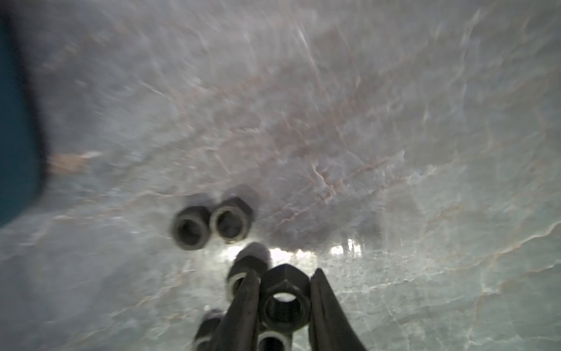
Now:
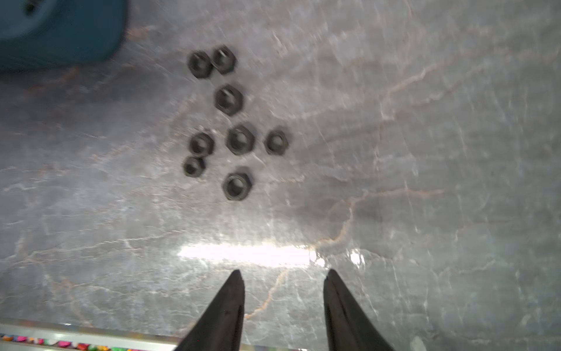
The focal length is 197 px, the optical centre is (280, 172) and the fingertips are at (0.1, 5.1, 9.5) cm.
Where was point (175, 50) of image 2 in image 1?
[144, 194]
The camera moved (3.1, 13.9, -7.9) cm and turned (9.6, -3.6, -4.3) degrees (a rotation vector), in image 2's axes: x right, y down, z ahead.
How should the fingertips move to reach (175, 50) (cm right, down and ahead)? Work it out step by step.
Same point in image 1: (144, 194)
Lens distortion: small
With the camera's turn undone = (144, 194) rotated by (-9.6, 3.6, 4.3) degrees = (156, 217)
Disparity in y = 217 - 50 = 167 px
Pixels from centre = 217 - 172 = 45 px
Depth = (focal length * move down - pixels from centre * move ahead) / disparity = (197 * 13.9 - 45 * (-7.9)) / 167 = (2738.3 - (-355.5)) / 167 = 3093.8 / 167 = 18.5 cm
Right of the camera: about -9.9 cm
Down from the camera: about -10.6 cm
From the fingertips = (right, down, depth) - fingertips = (-9.9, -10.6, 18.5) - (0.1, 5.1, 9.5) = (-10.0, -15.7, 9.0) cm
Would closing now pinch that exact spot? no
